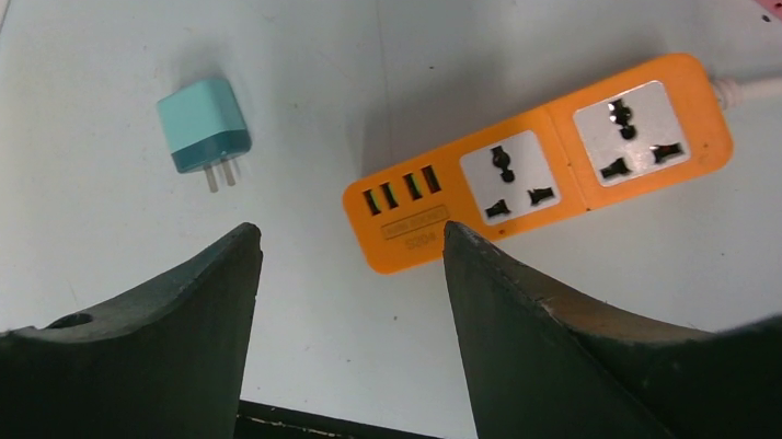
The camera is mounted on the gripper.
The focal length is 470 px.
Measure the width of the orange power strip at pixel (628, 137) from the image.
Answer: About 0.047m.
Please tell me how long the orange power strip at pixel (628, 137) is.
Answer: It comes to about 0.156m.
